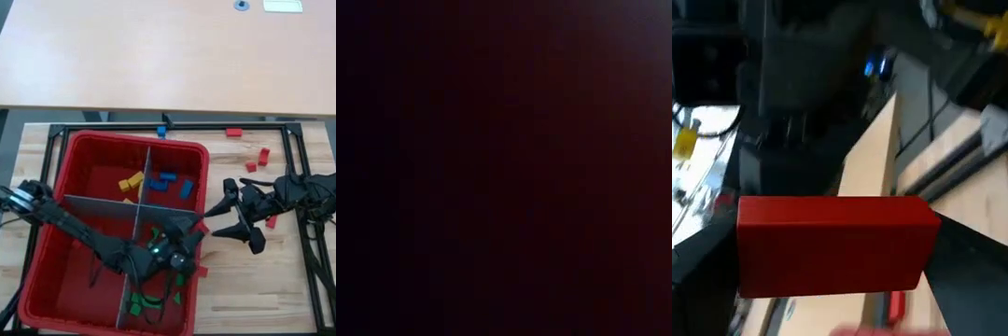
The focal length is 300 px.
**Question:** In this image, how far are the gripper's fingertips from the red block located at <835, 245>?
**Answer:** 2.2 cm.

